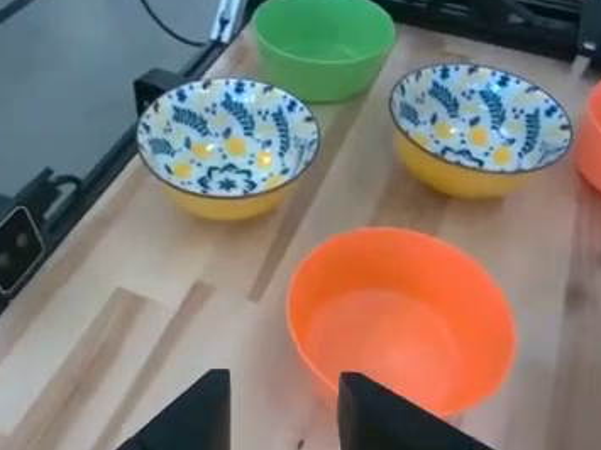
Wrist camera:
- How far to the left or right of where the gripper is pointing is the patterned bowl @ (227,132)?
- Maybe 0.015 m to the left.
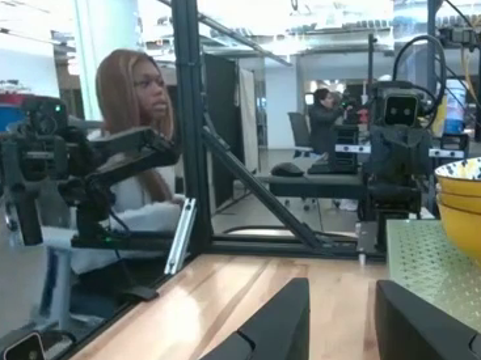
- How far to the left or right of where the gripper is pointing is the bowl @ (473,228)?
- Maybe 0.112 m to the right.
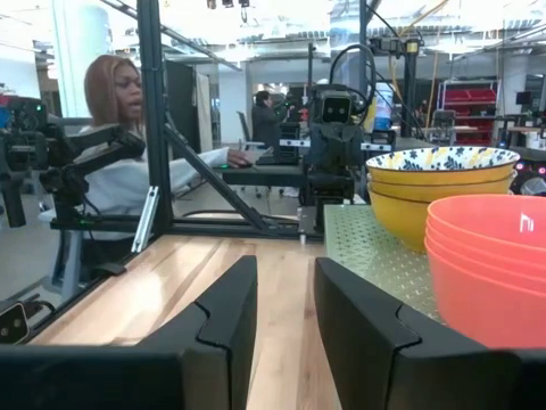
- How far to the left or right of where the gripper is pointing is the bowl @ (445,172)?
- Maybe 0.134 m to the right.
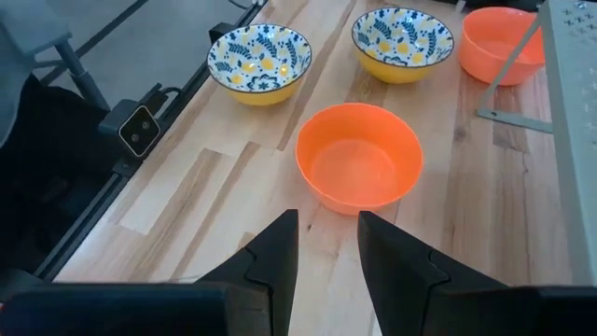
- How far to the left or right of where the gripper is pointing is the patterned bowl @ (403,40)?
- Maybe 0.131 m to the right.
